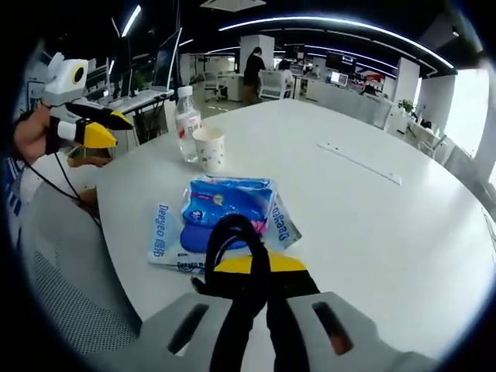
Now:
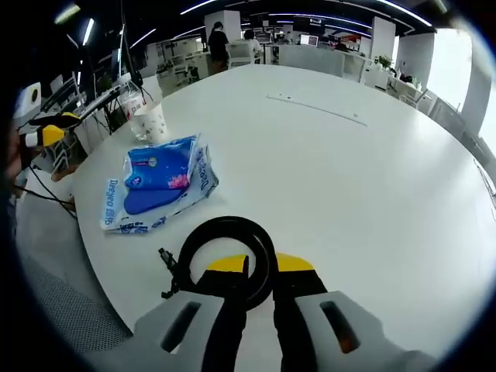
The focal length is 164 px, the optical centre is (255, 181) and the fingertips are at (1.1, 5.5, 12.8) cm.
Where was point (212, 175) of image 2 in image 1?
[294, 229]
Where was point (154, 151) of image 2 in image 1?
[222, 188]
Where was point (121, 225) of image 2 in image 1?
[179, 263]
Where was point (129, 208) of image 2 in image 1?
[187, 243]
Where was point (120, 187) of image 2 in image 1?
[172, 215]
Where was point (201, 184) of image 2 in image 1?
[279, 235]
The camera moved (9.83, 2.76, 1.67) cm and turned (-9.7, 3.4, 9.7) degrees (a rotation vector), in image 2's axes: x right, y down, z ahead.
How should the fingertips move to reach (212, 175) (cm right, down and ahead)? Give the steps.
In image 1: (294, 229)
Lens distortion: small
With the camera's turn undone = (294, 229) rotated by (9.7, -3.4, -9.7) degrees = (288, 194)
Shift in x = 288 - 212 = 76 px
Pixels from centre = 288 - 255 = 33 px
Depth = (focal length * move right - pixels from centre * move ahead) / shift = (164 * 9.83 - 33 * 1.67) / 76 = (1612.12 - 55.11) / 76 = 1557.01 / 76 = 20.5 cm
Right of the camera = (x - centre x) * depth / focal length = (212 - 255) * 20.5 / 164 = -5.4 cm
Down from the camera = (y - centre y) * depth / focal length = (175 - 181) * 20.5 / 164 = -0.8 cm
Offset = (right, down, depth) - fingertips = (-5.4, -0.8, 20.5) - (1.1, 5.5, 12.8) = (-6.5, -6.3, 7.7) cm
If I closed now, would that point be between the fingertips? no
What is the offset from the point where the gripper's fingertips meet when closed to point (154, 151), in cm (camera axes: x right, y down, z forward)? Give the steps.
In image 1: (222, 188)
Lens distortion: too large to triangulate
Depth ~ 22.8 cm
Right of the camera ~ -16.4 cm
Down from the camera ~ -4.9 cm
Offset = (right, down, depth) - fingertips = (-16.4, -4.9, 22.8) - (1.1, 5.5, 12.8) = (-17.5, -10.4, 10.0) cm
If I closed now, would that point be between the fingertips? no
